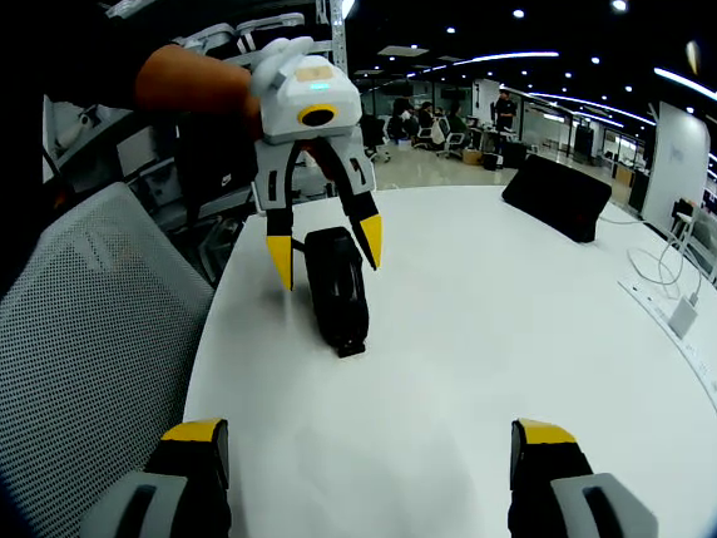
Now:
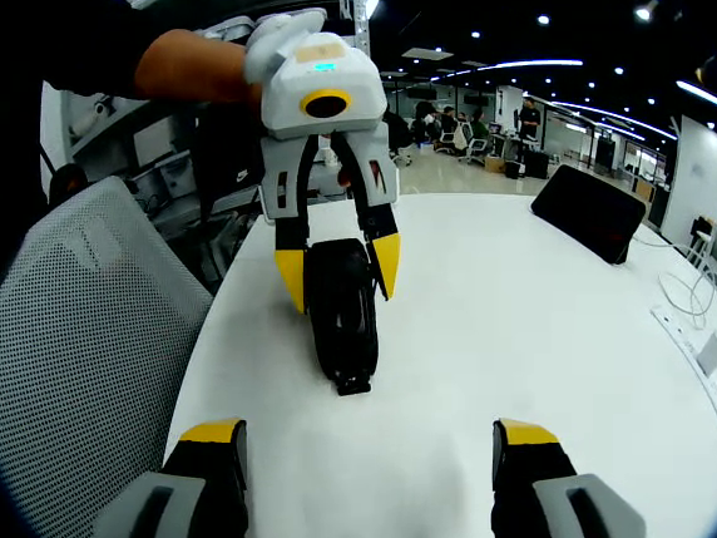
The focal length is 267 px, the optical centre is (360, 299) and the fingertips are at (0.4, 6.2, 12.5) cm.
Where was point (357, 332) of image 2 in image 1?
[351, 301]
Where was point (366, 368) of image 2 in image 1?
[360, 329]
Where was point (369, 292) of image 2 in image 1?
[358, 265]
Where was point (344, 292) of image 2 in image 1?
[336, 265]
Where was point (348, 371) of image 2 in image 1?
[345, 335]
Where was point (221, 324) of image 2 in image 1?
[224, 312]
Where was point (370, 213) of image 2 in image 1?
[353, 202]
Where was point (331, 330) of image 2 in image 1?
[329, 298]
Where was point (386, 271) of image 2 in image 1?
[372, 244]
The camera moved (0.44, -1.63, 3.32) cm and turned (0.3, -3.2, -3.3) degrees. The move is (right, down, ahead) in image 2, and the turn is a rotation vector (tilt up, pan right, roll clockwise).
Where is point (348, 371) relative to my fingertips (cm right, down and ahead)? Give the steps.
Match in image 1: (345, 335)
Lens distortion: too large to triangulate
Estimated depth ≈ 17.7 cm
Right of the camera ≈ -0.8 cm
Down from the camera ≈ 5.0 cm
From the fingertips = (right, down, depth) - fingertips = (-0.8, 5.0, 17.7) - (0.4, 6.2, 12.5) = (-1.2, -1.2, 5.2) cm
If I closed now, would that point be between the fingertips? no
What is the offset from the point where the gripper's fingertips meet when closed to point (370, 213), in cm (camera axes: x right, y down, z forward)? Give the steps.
Match in image 1: (353, 202)
Lens distortion: small
Without the rotation = (353, 202) rotated by (-0.3, 3.2, 3.3) degrees = (373, 204)
Parallax in y = 204 - 213 = -9 px, too small to triangulate
Estimated depth ≈ 17.6 cm
Right of the camera = (x - centre x) * depth / focal length = (370 - 360) * 17.6 / 267 = 0.7 cm
Down from the camera = (y - centre y) * depth / focal length = (213 - 299) * 17.6 / 267 = -5.7 cm
From the fingertips = (right, down, depth) - fingertips = (0.7, -5.7, 17.6) - (0.4, 6.2, 12.5) = (0.3, -11.9, 5.1) cm
If I closed now, would that point be between the fingertips? no
